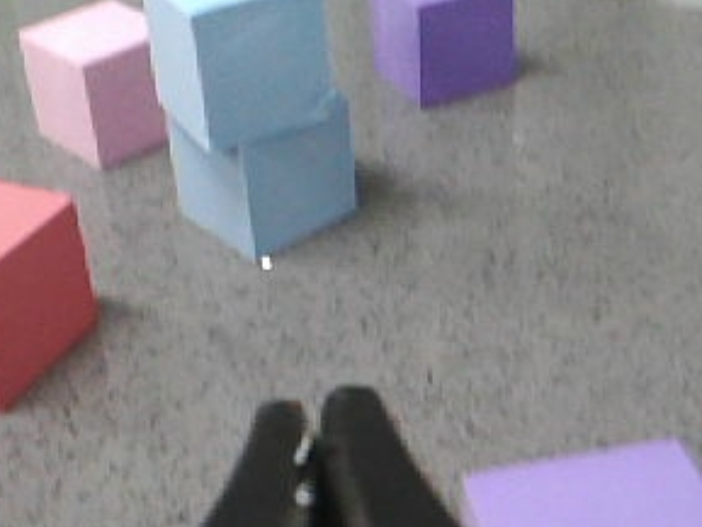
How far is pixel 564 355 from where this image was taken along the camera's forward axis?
0.47 m

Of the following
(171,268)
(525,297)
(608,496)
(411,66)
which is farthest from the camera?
(411,66)

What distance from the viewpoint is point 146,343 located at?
0.49 metres

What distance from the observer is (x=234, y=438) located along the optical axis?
1.436 ft

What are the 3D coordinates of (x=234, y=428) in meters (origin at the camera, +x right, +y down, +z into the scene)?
(-0.043, 0.060, 0.441)

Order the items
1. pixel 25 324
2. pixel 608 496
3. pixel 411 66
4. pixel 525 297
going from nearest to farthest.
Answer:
pixel 608 496
pixel 25 324
pixel 525 297
pixel 411 66

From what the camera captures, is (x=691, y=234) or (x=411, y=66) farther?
(x=411, y=66)

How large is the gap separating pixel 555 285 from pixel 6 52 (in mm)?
413

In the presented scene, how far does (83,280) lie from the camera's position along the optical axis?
48.6 cm

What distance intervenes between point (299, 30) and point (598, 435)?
197mm

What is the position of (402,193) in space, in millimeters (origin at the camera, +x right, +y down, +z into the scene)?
(24, -34, 571)

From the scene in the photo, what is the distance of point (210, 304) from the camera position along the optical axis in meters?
0.51

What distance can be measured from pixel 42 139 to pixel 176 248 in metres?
0.15

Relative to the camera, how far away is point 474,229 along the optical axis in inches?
21.30

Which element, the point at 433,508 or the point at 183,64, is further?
the point at 183,64

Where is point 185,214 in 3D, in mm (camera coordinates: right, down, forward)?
(-79, -23, 566)

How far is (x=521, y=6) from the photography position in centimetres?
75.1

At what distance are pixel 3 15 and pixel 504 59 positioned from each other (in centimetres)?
35.5

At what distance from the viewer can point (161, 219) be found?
22.30 inches

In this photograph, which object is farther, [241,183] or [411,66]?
[411,66]

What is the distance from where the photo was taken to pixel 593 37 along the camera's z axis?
70.2 centimetres

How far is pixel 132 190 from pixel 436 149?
0.15m

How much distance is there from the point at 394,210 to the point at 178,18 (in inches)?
5.76
